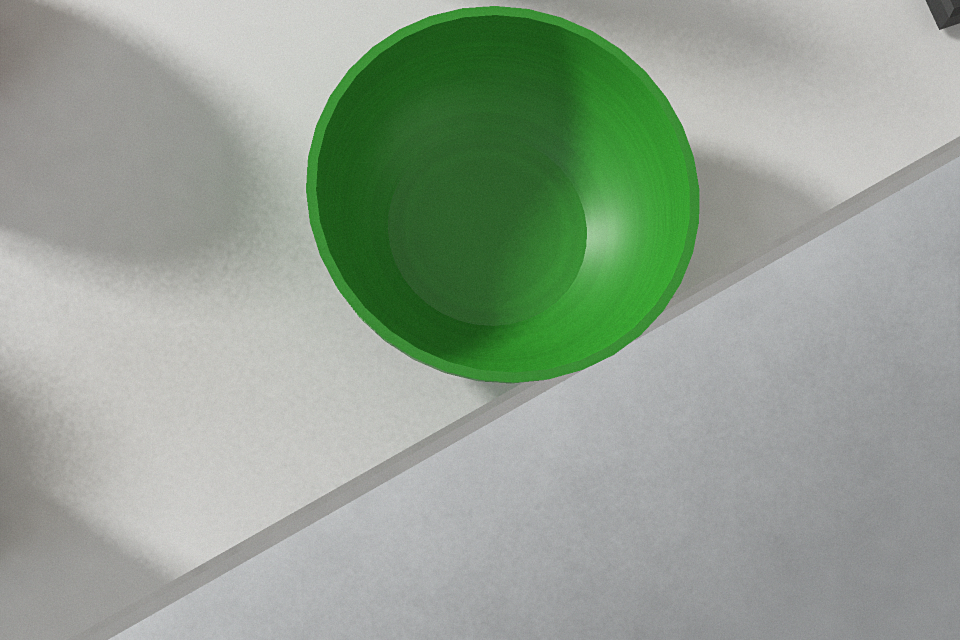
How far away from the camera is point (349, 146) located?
0.683m

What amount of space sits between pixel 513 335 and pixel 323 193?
7.4 cm

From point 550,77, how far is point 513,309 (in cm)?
7.3

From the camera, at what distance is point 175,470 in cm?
67.0

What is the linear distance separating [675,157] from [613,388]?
2.354 ft

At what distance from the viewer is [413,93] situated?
0.695 meters

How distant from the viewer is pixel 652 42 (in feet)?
2.396

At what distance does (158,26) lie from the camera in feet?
2.326

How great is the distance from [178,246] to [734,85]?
18.8cm

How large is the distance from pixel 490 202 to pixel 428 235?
0.023 metres

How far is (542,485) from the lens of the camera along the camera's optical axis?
1.368 meters

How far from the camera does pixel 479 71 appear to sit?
69.8 centimetres

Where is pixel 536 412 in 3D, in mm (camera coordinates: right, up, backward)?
(35, -57, -1380)

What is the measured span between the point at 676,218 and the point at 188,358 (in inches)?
6.05

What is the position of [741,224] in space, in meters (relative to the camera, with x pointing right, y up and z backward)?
(0.083, 0.030, -0.717)

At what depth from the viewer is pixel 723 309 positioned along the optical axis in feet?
4.643

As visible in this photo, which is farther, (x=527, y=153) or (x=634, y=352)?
(x=634, y=352)

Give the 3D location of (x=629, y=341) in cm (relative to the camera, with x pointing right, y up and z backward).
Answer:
(4.4, -0.6, -65.7)

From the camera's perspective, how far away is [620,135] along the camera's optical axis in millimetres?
697
